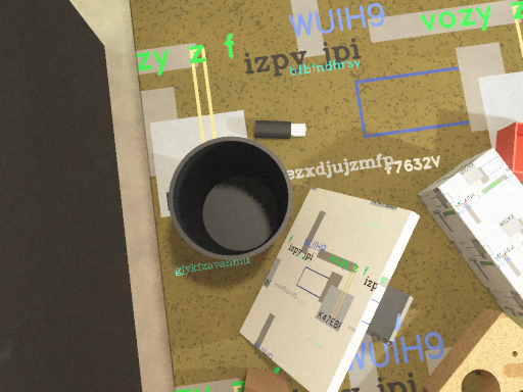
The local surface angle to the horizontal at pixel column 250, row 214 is 0°.
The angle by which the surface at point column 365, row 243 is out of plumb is 35°.
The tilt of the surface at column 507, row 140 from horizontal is 90°.
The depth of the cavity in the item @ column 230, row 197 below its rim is 5.7 inches.
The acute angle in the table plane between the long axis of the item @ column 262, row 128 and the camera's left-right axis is 2°.
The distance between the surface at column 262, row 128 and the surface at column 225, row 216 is 3.8 inches.
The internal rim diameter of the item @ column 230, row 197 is 3.3 inches.
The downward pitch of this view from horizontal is 83°.
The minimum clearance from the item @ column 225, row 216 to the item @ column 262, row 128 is 1.5 inches.
